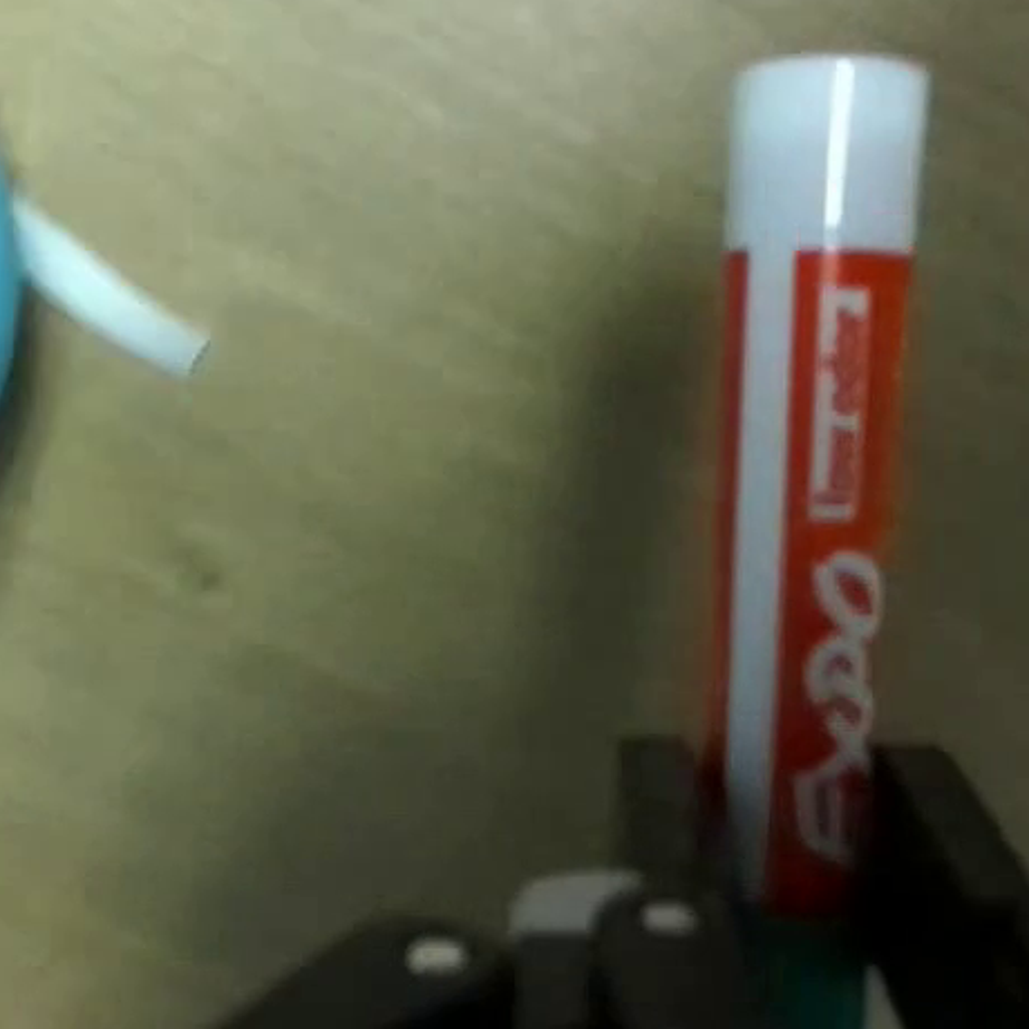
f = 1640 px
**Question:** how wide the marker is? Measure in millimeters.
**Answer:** 16

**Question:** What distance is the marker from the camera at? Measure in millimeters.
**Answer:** 149

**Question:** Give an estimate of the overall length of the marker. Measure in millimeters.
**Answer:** 81

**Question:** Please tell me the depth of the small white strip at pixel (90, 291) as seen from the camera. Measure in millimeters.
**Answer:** 265

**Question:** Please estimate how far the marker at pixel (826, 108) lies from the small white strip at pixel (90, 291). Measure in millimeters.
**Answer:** 149

